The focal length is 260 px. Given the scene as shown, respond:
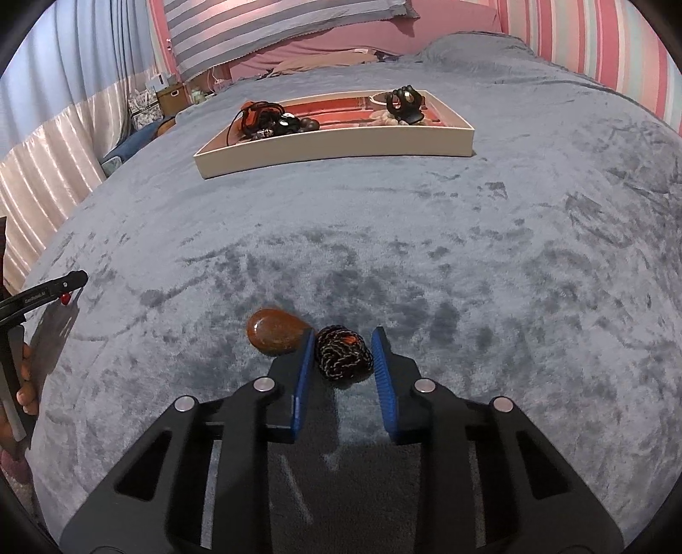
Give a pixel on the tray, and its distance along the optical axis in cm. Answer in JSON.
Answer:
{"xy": [336, 144], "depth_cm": 25.3}

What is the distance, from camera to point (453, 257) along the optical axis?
15.4cm

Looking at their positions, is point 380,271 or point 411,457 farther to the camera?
point 380,271

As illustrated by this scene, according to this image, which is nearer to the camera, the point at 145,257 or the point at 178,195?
the point at 145,257

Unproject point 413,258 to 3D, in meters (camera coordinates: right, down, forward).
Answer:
(0.045, -0.008, 0.158)

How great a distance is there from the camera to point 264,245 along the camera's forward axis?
177 millimetres

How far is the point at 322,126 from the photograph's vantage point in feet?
1.157

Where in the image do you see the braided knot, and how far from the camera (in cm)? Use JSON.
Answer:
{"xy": [343, 356], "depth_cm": 11.1}

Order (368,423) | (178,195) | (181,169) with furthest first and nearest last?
(181,169)
(178,195)
(368,423)

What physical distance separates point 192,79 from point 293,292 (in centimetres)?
232.2

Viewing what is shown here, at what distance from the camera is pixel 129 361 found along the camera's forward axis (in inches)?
4.93

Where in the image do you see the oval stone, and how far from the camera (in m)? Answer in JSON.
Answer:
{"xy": [277, 336], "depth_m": 0.127}

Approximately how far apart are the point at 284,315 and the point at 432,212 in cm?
12.9

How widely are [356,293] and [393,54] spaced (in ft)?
6.088

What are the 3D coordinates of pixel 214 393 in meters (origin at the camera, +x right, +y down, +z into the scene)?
(-0.065, 0.063, 0.113)

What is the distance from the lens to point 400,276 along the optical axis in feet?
0.492

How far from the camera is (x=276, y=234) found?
7.24 inches

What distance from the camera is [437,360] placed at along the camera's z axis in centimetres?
11.5

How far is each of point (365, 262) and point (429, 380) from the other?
0.304 ft

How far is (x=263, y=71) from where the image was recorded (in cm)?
140.2
